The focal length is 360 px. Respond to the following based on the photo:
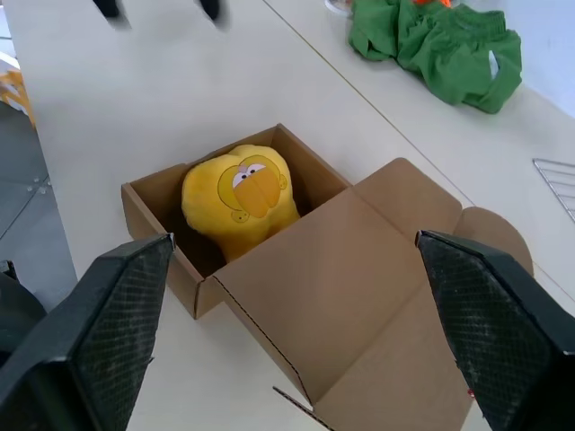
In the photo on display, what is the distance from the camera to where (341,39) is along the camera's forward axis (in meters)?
0.60

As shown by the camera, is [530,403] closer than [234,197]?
Yes

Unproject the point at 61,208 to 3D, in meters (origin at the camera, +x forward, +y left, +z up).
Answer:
(0.285, 0.177, 0.002)

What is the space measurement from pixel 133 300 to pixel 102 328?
1.3cm

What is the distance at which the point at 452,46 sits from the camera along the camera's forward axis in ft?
1.81

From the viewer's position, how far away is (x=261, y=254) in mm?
206

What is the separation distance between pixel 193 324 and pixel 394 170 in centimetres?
18.9

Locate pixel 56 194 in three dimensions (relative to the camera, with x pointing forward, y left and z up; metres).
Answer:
(0.293, 0.186, 0.014)

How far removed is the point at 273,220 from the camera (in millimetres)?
263

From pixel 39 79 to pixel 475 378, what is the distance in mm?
464

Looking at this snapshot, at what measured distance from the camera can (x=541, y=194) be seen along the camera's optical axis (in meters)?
0.46

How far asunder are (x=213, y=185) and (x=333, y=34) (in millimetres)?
480

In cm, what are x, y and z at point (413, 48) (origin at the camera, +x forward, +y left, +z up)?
(57.4, -22.5, 27.0)

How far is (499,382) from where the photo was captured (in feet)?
0.22

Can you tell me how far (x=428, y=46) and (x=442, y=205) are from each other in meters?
0.42

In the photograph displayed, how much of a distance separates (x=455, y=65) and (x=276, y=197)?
444 millimetres

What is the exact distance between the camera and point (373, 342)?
16.8cm

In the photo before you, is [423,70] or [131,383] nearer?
[131,383]

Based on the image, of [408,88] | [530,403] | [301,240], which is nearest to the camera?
[530,403]

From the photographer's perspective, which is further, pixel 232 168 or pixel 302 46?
pixel 302 46

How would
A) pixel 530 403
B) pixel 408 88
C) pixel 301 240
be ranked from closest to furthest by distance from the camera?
pixel 530 403 → pixel 301 240 → pixel 408 88

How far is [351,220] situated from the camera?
23.8 centimetres

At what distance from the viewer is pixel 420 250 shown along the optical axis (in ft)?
0.34
